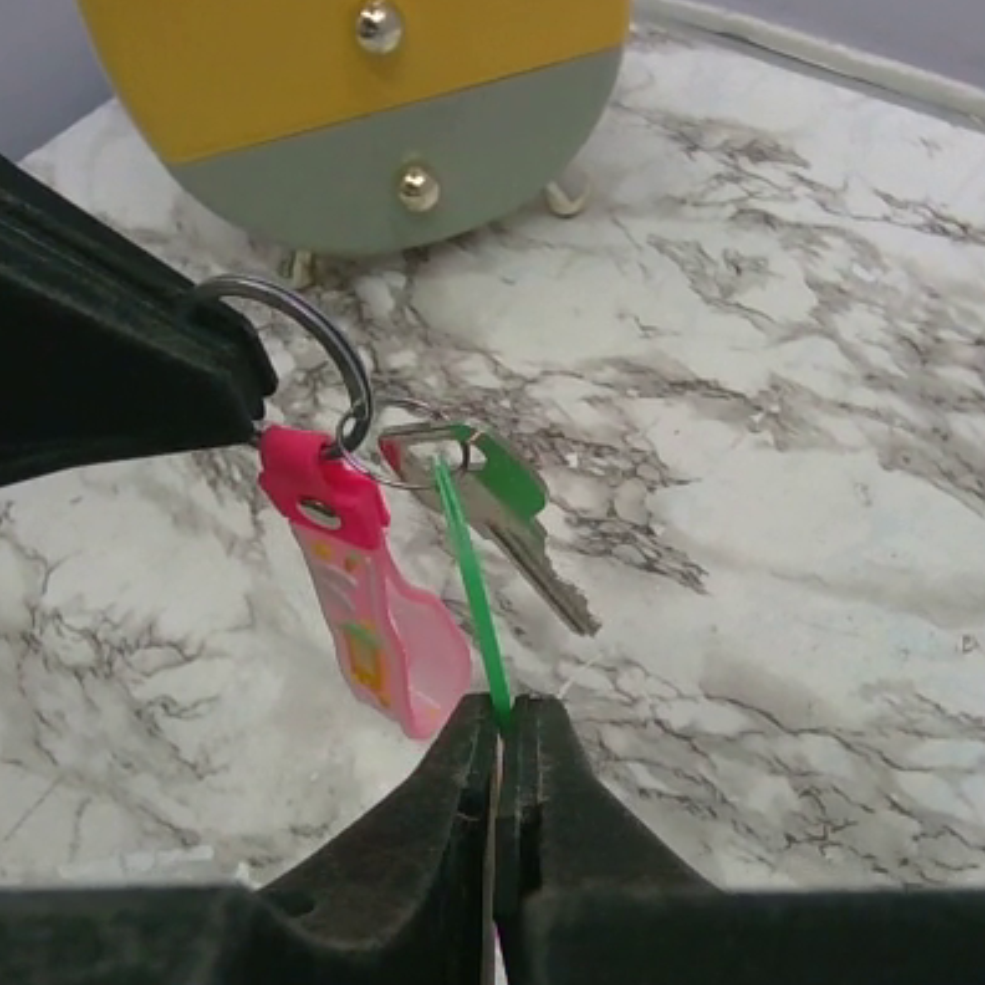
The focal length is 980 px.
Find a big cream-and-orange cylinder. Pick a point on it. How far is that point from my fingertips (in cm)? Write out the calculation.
Where the fingertips would meet: at (509, 714), depth ≈ 14.9 cm
Big cream-and-orange cylinder: at (364, 95), depth ≈ 43.2 cm
Ahead = object depth - fingertip depth = 43.2 - 14.9 = 28.3 cm
Right of the fingertips ≈ -7.8 cm
Down from the fingertips ≈ -24.0 cm
Total distance = sqrt(ahead^2 + right^2 + down^2) = sqrt(28.3^2 + (-7.8)^2 + (-24.0)^2) = 37.9 cm
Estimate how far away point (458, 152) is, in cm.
46.7
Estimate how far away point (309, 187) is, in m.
0.464
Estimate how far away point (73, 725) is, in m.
0.407
